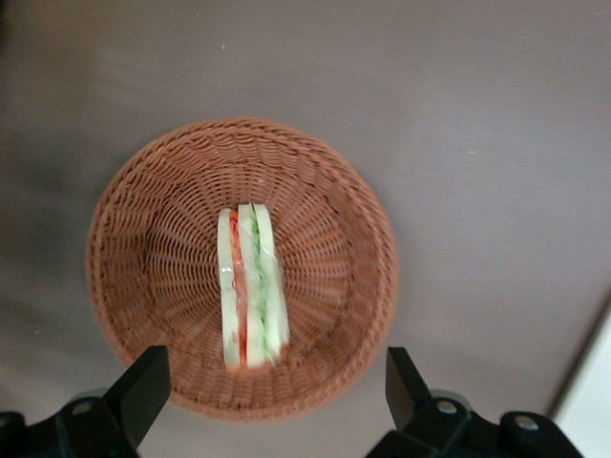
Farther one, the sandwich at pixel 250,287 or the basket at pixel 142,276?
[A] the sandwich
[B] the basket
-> [B]
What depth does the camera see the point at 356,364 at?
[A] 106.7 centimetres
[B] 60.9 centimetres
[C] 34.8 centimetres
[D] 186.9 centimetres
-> [C]
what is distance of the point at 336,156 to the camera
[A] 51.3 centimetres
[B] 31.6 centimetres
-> [B]
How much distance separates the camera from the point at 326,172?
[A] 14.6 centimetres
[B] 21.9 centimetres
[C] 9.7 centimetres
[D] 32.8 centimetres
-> [D]
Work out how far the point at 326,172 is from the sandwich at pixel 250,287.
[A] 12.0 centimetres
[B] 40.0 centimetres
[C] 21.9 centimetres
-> [A]
